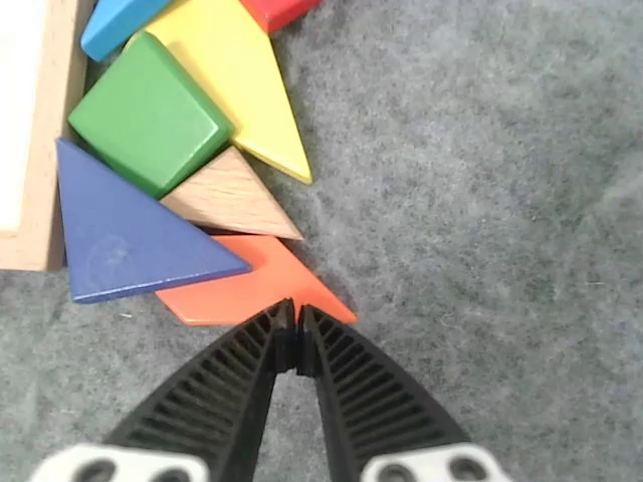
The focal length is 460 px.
Would you say the spot at (x=364, y=44) sits under 8 cm away from the camera? Return JSON.
Answer: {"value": false}
what's the real distance the spot at (x=538, y=134) to the spot at (x=364, y=44)
[centimetres] Return JSON.
Answer: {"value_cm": 6.0}
What's the camera depth reading for the spot at (x=508, y=247) (centimetres)? Return JSON.
Answer: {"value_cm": 13.6}
I'd like the distance from the camera to the spot at (x=510, y=29). [centimetres] Return JSON.
Answer: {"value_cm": 14.3}
More than 21 cm between the camera and the spot at (x=227, y=413)? Return JSON.
Answer: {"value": false}
